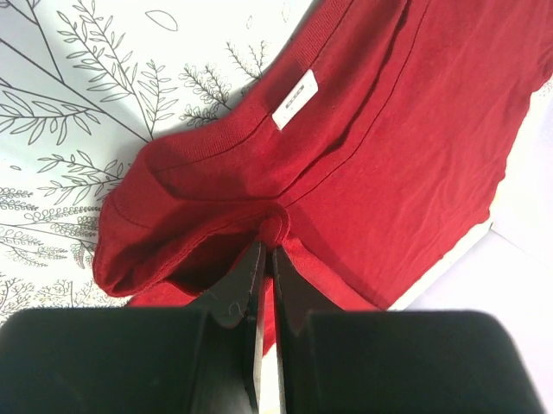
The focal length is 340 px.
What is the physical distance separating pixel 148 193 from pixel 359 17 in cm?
12.4

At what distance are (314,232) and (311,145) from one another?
0.322ft

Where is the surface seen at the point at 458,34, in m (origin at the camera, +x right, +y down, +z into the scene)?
(0.115, -0.108, 0.204)

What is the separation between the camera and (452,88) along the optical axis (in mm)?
251

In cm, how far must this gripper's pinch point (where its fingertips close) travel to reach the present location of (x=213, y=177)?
4.5

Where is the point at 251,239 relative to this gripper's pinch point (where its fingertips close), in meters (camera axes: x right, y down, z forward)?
(-0.008, -0.002, 0.038)

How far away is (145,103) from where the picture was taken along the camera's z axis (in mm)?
125

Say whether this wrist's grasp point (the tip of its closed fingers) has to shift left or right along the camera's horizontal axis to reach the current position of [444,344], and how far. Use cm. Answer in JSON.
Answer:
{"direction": "right", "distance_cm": 1.8}

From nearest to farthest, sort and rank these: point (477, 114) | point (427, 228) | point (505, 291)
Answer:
point (477, 114) < point (427, 228) < point (505, 291)

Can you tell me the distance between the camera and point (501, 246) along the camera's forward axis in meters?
0.84

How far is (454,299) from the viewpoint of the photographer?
84.0 cm

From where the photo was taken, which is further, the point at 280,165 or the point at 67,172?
the point at 280,165

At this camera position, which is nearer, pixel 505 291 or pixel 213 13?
pixel 213 13

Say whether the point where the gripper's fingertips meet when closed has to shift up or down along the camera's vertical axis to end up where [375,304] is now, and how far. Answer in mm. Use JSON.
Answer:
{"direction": "down", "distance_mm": 143}

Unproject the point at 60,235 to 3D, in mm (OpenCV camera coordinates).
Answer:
(-86, 10, 138)

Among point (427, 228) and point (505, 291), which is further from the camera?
point (505, 291)

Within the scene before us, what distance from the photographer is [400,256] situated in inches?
18.51

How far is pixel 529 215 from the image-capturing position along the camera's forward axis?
67.2 centimetres

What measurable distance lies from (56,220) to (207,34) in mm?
92

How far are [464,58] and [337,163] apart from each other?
0.12 m

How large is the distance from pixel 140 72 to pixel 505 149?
0.47m

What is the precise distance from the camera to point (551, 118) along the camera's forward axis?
1.503ft

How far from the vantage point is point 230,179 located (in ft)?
0.56

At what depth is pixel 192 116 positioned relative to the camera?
0.14 m

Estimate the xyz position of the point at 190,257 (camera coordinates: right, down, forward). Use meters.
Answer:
(-0.041, 0.024, 0.175)

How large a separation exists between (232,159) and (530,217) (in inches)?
29.38

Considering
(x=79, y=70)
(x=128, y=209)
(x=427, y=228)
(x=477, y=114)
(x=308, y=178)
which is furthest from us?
(x=427, y=228)
